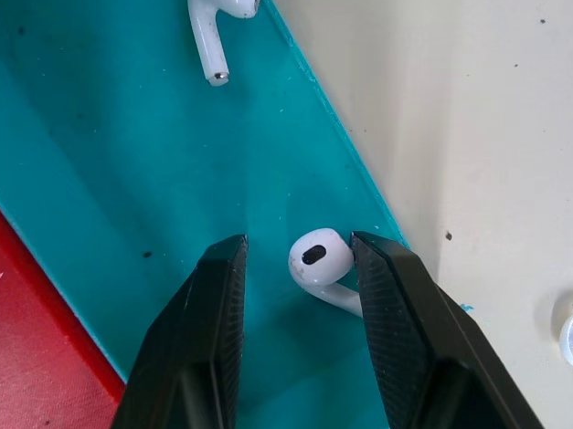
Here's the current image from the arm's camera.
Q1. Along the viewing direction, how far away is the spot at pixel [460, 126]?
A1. 11.6 cm.

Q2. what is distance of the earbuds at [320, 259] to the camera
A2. 9.5 cm.

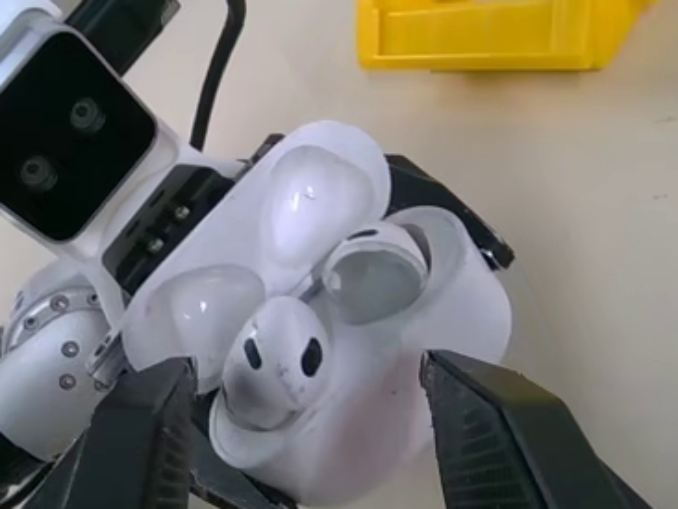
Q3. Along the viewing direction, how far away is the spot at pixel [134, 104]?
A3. 17.3 cm.

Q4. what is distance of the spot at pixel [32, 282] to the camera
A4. 25.0 cm.

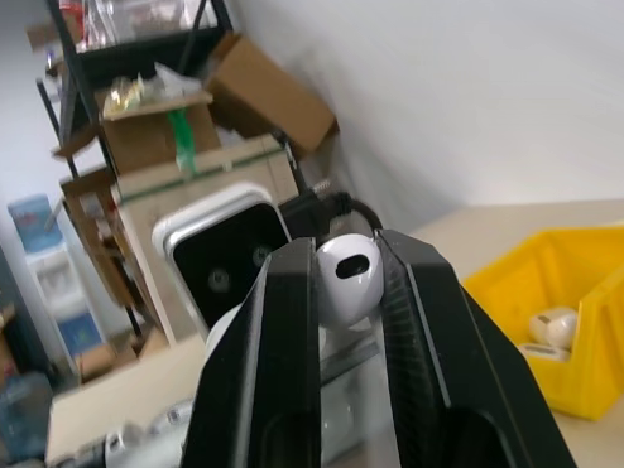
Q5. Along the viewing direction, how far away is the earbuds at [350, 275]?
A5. 9.4 cm.

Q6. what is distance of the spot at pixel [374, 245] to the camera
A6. 9.7 cm.

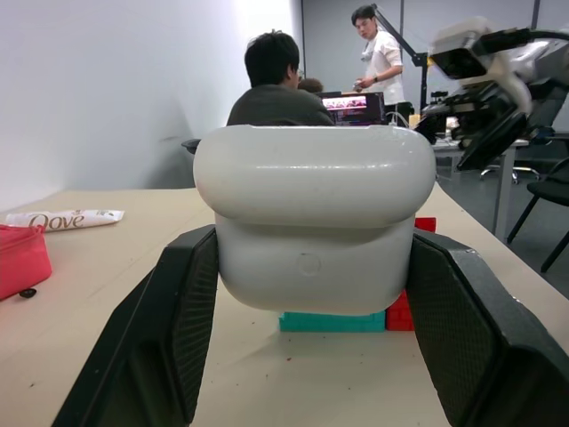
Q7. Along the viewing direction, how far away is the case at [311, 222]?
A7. 7.9 cm.

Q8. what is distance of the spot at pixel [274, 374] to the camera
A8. 22.7 cm.

